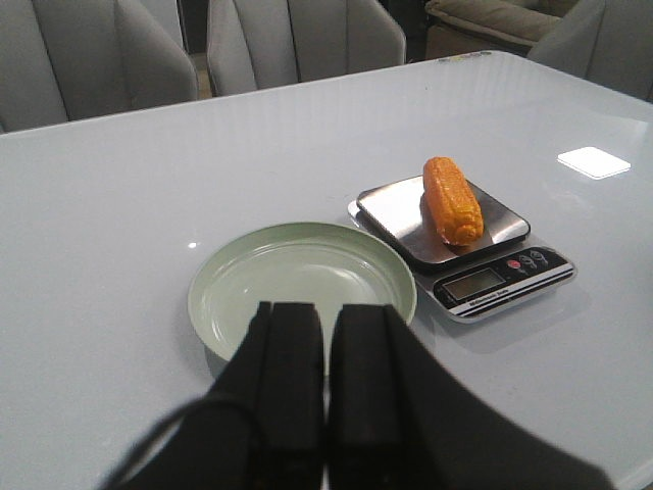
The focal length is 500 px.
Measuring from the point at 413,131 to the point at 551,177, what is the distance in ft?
0.700

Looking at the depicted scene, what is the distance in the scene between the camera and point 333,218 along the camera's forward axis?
22.56 inches

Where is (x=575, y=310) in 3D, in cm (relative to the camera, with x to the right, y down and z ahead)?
(22.5, 8.0, 45.6)

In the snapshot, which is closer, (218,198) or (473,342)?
(473,342)

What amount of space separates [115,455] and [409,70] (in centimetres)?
86.4

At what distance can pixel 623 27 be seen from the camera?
3.179ft

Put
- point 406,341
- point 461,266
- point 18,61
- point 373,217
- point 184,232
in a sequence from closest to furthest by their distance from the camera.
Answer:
point 406,341 → point 461,266 → point 373,217 → point 184,232 → point 18,61

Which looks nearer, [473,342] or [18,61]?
[473,342]

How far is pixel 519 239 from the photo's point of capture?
49.0cm

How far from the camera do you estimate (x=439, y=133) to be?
764 millimetres

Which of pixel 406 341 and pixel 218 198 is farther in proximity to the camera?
pixel 218 198

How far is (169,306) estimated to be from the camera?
1.504 feet

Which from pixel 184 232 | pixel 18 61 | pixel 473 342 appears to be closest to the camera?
pixel 473 342

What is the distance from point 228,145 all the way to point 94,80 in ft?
1.539

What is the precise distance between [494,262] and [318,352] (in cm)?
40.8

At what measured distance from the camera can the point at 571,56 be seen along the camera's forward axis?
40.27 inches

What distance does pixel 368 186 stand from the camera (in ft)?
2.087

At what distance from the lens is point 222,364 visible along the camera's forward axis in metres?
0.401

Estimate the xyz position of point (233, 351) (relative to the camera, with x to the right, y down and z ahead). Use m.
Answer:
(-0.075, 0.103, 0.398)

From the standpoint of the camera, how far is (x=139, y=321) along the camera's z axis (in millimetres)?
445

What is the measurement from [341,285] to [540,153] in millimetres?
403

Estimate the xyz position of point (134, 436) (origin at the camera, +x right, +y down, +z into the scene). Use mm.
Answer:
(-136, 151, 355)

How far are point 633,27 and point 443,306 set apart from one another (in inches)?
33.17
